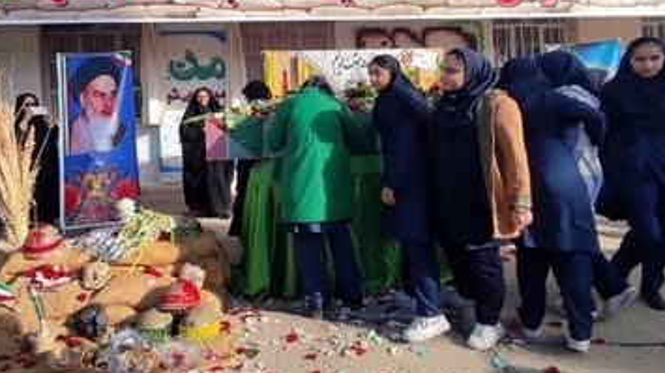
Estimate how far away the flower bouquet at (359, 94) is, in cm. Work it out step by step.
Edges: (342, 96), (375, 96)
Physical size ≈ 26.3 cm
Apparent size = 375 - 342 = 33 px
Focal length ≈ 660 px
Depth = focal length × physical size / apparent size = 660 × 26.3 / 33 = 526.0 cm
